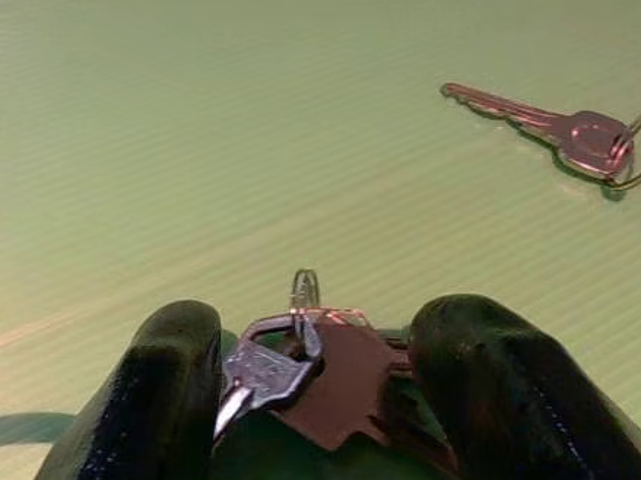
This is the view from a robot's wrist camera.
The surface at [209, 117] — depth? 159 millimetres
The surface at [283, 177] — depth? 149 millimetres
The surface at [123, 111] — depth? 158 millimetres
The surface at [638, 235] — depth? 147 millimetres
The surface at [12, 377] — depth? 113 millimetres
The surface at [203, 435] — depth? 94 millimetres
